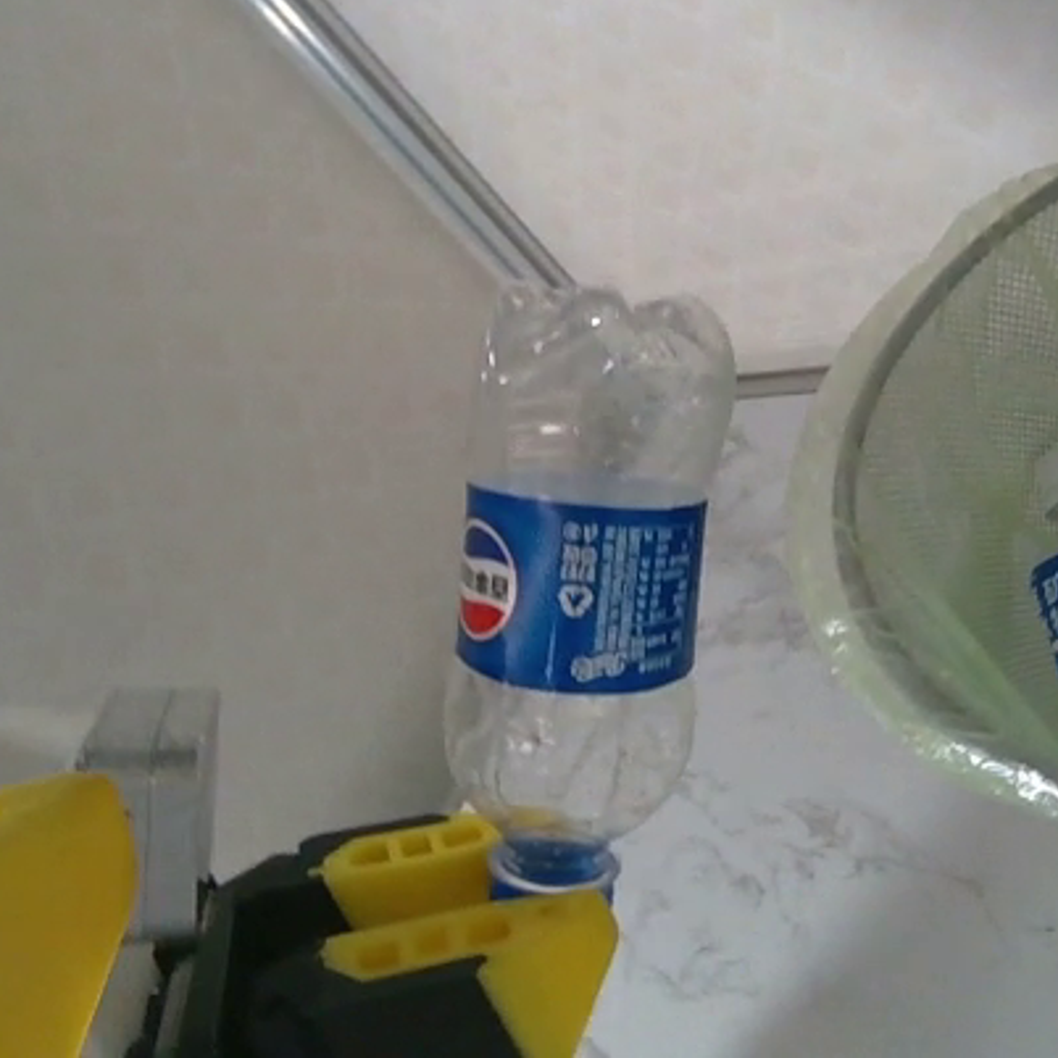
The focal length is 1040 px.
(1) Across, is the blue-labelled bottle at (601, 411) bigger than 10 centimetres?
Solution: no
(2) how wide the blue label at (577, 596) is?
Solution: approx. 5.3 centimetres
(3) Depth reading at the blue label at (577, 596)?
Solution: approx. 22.1 centimetres
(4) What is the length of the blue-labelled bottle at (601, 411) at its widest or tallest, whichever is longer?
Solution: approx. 14.0 centimetres
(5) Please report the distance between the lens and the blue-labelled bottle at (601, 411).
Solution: approx. 22.7 centimetres
